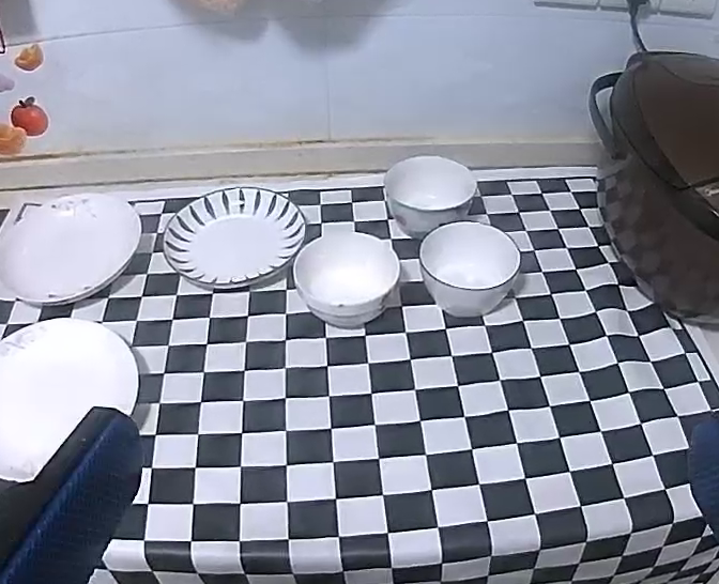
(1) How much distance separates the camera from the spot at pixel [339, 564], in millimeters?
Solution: 518 millimeters, roughly.
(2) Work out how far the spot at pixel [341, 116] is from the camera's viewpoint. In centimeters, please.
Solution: Around 83.9 centimeters.
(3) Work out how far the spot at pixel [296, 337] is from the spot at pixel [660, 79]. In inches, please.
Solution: I'd say 18.8 inches.
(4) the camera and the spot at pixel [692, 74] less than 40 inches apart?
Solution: yes
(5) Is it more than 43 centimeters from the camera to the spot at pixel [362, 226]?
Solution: yes
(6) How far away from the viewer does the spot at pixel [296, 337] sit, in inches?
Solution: About 27.1 inches from the camera.
